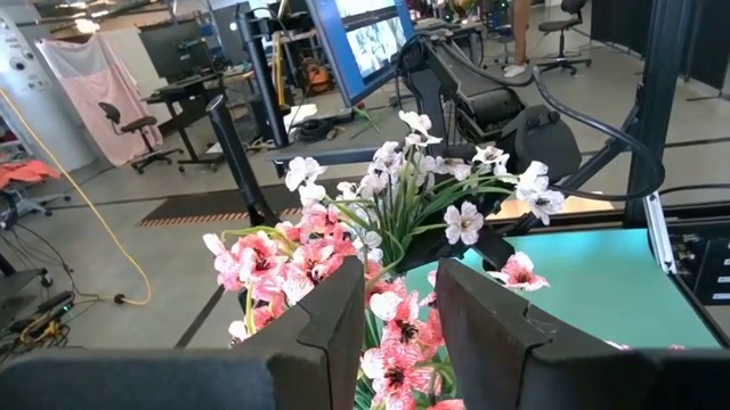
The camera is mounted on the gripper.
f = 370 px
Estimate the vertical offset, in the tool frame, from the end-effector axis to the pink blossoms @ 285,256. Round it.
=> down by 5 centimeters
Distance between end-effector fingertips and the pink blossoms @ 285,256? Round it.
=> 13 centimeters
